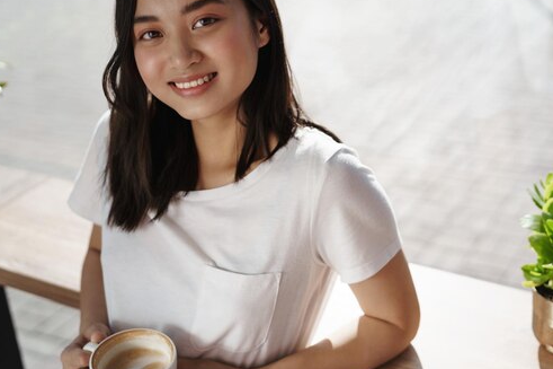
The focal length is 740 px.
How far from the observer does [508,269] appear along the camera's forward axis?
2.93 metres

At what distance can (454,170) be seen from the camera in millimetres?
3575

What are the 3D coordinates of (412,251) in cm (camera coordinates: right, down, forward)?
(57, 28, 307)

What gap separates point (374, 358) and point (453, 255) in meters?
1.77

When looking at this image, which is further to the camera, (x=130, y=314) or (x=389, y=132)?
(x=389, y=132)

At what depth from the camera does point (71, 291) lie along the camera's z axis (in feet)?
5.33

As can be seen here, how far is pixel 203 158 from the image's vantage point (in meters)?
1.41

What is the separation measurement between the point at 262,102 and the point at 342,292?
0.48 meters

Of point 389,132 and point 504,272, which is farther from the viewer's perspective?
point 389,132

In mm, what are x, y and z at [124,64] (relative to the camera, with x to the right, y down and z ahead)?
(-269, -212, 1319)

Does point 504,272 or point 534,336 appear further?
point 504,272

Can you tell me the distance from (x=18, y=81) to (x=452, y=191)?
3.23 m

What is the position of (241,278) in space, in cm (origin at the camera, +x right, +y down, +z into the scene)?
(-6, 16, 126)

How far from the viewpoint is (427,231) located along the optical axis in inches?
125

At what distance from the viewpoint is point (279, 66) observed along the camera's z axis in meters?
1.29

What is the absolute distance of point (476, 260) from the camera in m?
2.97

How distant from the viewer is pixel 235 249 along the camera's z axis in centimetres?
130

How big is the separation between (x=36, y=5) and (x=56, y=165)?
147 inches

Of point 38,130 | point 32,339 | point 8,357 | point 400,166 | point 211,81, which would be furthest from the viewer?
point 38,130

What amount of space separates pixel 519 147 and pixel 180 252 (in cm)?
279

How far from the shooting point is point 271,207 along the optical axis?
127cm

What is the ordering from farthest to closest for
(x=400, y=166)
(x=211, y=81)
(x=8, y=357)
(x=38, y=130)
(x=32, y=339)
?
(x=38, y=130)
(x=400, y=166)
(x=32, y=339)
(x=8, y=357)
(x=211, y=81)

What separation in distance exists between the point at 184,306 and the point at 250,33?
0.50 metres
